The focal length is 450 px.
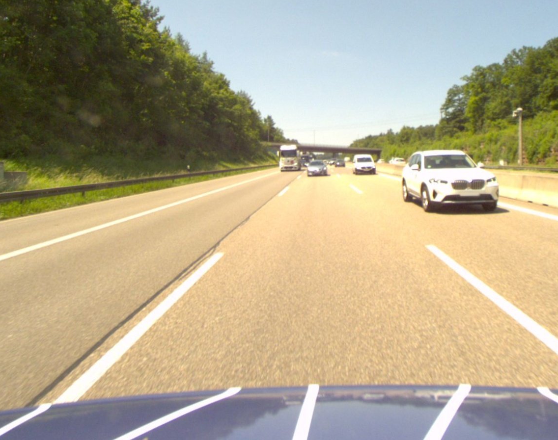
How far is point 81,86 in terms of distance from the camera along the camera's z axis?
136ft

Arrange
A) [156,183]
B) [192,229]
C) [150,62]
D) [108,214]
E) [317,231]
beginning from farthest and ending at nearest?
[150,62] > [156,183] > [108,214] > [192,229] > [317,231]

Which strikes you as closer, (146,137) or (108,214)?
(108,214)

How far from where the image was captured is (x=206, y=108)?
74.8 metres

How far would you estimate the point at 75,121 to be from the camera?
99.0ft

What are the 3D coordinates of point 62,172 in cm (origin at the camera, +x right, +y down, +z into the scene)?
(-1074, -253, 2331)

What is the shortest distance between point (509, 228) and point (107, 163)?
1042 inches

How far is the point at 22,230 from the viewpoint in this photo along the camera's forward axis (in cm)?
1254

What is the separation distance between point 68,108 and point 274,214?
25.1 metres

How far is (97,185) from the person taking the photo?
823 inches

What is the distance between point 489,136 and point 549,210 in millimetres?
70444

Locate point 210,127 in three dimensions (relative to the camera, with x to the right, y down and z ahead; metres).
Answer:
(-11.07, -15.68, 74.71)

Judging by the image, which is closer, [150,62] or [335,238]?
[335,238]

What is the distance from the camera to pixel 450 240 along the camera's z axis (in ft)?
28.1

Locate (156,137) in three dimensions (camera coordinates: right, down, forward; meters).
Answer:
(-12.92, -9.09, 48.69)

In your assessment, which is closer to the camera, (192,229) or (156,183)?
(192,229)

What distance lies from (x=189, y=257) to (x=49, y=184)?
15543 mm

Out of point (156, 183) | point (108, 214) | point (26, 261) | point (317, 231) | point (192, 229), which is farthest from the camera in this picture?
point (156, 183)

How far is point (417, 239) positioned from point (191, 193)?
55.3 feet

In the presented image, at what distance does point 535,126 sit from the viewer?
2316 inches

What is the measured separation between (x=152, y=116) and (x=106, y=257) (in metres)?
41.7

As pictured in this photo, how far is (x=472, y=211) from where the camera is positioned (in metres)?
12.7

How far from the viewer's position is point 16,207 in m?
15.1
